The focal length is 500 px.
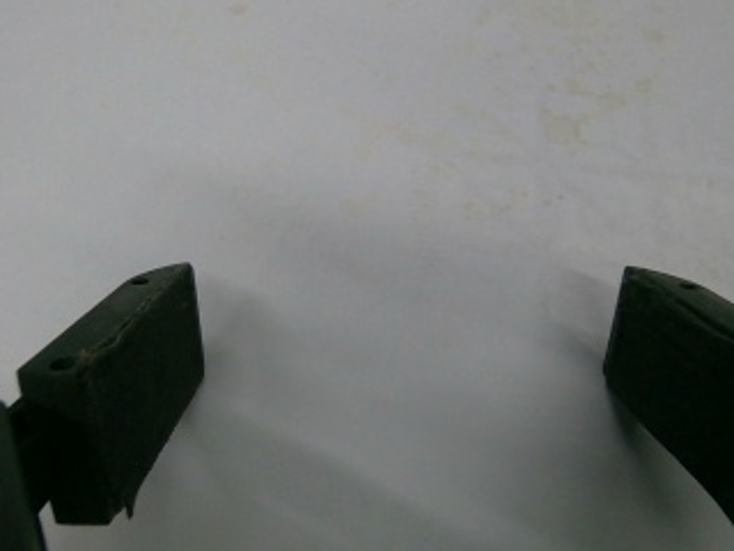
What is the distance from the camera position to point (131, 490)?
0.065 m

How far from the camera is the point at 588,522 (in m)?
0.093

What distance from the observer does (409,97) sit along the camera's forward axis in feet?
0.453

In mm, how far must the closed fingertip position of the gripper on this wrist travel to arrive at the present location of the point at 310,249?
25

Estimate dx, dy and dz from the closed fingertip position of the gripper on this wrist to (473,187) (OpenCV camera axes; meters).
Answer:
(0.019, -0.029, 0.013)

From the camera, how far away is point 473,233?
0.392ft

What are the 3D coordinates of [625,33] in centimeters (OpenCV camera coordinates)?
(7.9, -7.4, 15.2)

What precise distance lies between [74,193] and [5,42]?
2.49 inches

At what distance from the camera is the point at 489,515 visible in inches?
3.66

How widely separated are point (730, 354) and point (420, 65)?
110 millimetres

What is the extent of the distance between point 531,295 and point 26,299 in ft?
0.369

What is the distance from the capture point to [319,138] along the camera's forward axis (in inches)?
5.15

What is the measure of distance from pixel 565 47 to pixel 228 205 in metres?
0.110

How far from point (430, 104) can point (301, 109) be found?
1.39 inches

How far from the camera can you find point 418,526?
92mm

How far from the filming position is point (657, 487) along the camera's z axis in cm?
9.6

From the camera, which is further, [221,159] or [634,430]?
[221,159]

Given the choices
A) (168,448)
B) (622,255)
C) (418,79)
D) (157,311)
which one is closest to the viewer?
(157,311)

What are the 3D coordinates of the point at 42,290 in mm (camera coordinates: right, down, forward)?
(-73, 3, 110)

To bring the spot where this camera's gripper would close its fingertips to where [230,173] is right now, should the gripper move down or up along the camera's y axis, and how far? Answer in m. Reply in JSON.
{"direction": "up", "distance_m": 0.032}

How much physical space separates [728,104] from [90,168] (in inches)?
6.83

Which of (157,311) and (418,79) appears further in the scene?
(418,79)

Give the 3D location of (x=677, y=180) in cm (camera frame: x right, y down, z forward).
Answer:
(8.0, -2.4, 12.8)

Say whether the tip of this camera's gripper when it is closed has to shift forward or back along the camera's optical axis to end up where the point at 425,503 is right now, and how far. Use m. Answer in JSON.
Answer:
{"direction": "back", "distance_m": 0.019}

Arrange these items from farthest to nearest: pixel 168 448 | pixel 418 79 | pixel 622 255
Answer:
pixel 418 79, pixel 622 255, pixel 168 448

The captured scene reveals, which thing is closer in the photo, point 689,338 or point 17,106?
point 689,338

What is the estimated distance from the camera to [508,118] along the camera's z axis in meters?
0.136
